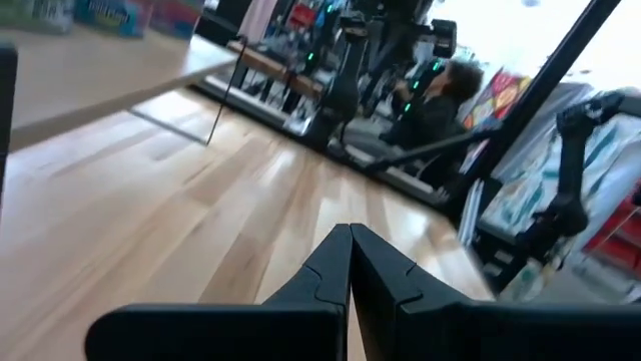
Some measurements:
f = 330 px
Would you say the spot at pixel (270, 157) or the spot at pixel (100, 222) is farther from the camera?

The spot at pixel (270, 157).

Would you say the spot at pixel (278, 268) or the spot at pixel (62, 262) is farther from the camera?

The spot at pixel (278, 268).

Would you say the spot at pixel (490, 54) or the spot at pixel (304, 236) is farther from the camera?

The spot at pixel (490, 54).

